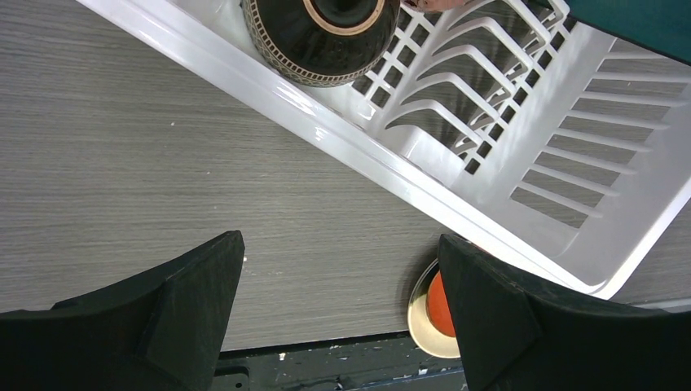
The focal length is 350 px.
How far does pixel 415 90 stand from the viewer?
0.293m

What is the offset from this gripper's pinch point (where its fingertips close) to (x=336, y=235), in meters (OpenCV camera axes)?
(-0.006, 0.018, 0.188)

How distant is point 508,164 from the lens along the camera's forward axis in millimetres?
354

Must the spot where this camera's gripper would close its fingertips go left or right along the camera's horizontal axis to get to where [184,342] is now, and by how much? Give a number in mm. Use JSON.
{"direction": "left", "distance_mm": 41}

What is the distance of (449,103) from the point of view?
12.64 inches

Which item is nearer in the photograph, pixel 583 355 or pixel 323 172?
pixel 583 355

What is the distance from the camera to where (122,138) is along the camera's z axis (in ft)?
0.862

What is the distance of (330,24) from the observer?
0.211 metres

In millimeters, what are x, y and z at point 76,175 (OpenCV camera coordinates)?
(-202, -16, 261)

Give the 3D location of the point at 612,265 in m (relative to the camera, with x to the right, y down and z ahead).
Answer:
(0.190, 0.049, 0.247)

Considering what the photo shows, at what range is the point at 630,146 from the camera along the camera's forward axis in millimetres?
274

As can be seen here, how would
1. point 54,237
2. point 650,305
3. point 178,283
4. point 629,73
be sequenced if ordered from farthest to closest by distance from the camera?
1. point 650,305
2. point 629,73
3. point 54,237
4. point 178,283

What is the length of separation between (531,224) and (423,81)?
0.155 metres

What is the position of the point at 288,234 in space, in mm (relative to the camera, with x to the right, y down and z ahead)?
(-53, 34, 323)

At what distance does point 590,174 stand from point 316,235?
242 millimetres

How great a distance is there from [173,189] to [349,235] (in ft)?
0.524

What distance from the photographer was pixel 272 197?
1.014 ft

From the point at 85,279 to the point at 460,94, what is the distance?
358 millimetres

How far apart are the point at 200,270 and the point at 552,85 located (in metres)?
0.368

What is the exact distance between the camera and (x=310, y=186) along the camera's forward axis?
1.035 ft

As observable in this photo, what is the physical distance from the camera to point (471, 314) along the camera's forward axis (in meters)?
0.111

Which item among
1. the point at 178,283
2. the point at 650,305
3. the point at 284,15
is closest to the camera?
the point at 178,283

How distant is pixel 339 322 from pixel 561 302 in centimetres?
31.8

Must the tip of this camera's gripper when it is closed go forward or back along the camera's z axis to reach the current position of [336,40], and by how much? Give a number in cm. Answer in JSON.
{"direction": "forward", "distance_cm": 7.1}

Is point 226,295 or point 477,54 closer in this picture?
point 226,295

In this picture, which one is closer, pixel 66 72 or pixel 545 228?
pixel 66 72

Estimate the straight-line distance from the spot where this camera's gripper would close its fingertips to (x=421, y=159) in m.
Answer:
0.150
